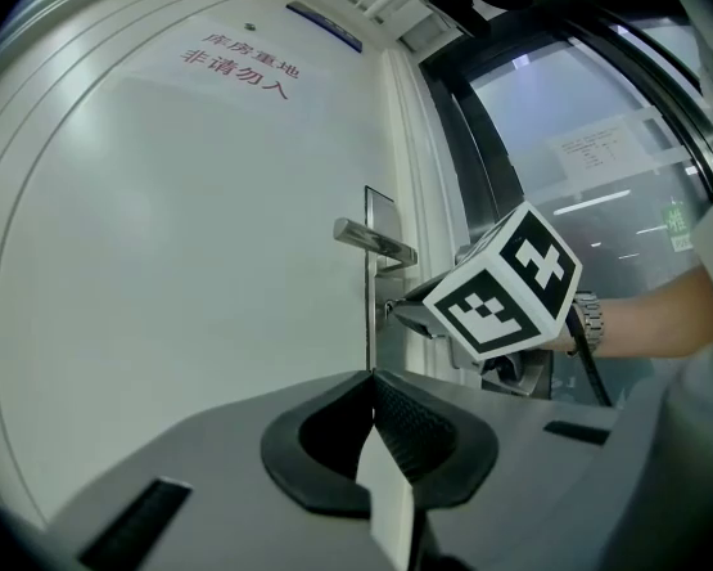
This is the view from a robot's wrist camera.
**Camera distance of point (x=364, y=187)? No need to be exact.**
29 cm

**I need to know: is point (x=231, y=233) nearer the camera than point (x=532, y=268) is? (yes/no)**
No

**What's the camera's distance to point (x=420, y=169)? No need to be exact.**
36 cm

**What's the range from the camera to point (x=261, y=144)? No need to be exact.**
19 cm

**Point (x=364, y=187) is how far from point (x=231, y=233)? No need to be exact.**
21 cm

